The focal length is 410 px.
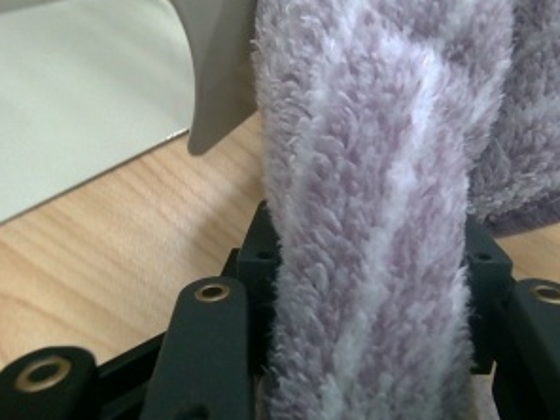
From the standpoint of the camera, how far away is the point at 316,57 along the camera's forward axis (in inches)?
2.87

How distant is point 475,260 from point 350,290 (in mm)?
27

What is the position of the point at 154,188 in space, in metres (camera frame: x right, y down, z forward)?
(-0.040, -0.007, 0.138)

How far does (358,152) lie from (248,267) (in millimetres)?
30

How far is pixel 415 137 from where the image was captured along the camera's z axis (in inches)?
2.73

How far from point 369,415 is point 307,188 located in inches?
1.47

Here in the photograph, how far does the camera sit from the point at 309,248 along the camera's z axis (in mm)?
69

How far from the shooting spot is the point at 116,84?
0.160 metres

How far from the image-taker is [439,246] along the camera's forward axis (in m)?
0.067

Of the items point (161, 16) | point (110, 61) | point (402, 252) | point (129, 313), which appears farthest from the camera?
point (161, 16)

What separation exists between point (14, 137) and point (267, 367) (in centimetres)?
11.8

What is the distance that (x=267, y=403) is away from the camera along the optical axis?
0.069 m

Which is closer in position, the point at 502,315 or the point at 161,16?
the point at 502,315

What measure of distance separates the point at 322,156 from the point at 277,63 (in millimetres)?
21

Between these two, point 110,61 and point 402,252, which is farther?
point 110,61

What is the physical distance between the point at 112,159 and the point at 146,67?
0.048m

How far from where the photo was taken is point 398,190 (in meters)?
0.067

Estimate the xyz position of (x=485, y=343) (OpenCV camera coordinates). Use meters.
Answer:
(0.039, 0.025, 0.074)

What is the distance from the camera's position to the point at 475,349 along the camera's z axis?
7.4 cm

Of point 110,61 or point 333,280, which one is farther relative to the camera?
point 110,61

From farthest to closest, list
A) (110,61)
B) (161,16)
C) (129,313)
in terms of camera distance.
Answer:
(161,16), (110,61), (129,313)

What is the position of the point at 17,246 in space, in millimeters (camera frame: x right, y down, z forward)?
(-72, 10, 121)

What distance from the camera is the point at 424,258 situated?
0.216 ft
